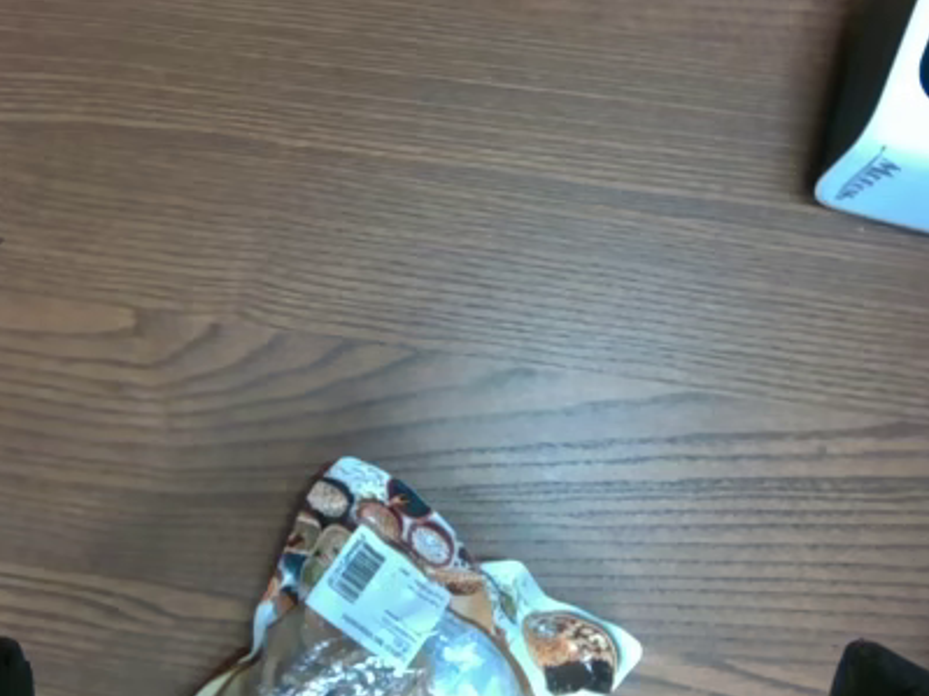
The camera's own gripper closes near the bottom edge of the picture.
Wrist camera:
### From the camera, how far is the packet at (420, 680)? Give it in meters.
0.307 meters

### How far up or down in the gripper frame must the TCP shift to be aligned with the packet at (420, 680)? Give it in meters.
down by 0.159 meters

